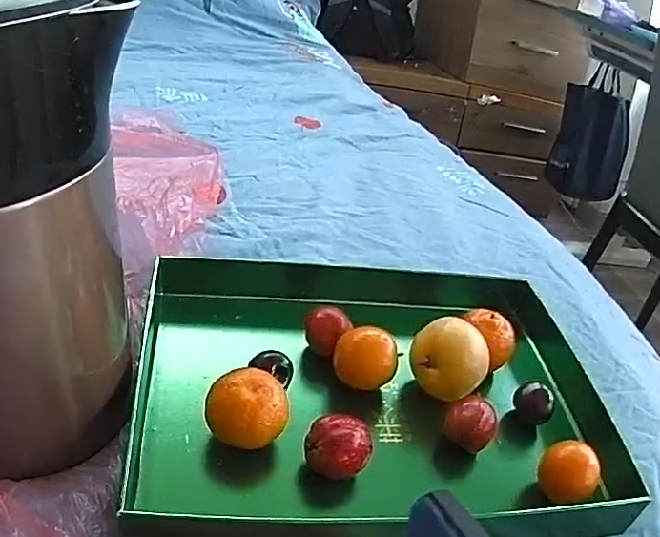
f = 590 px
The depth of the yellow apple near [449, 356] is 358 mm.
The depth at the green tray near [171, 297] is 416 mm.
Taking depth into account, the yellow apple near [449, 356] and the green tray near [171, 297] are 202 mm apart.
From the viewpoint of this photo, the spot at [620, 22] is 1315 mm away.
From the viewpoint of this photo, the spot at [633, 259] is 1920 mm away.
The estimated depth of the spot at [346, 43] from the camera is 1699 mm.
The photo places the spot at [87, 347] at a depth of 265 mm.
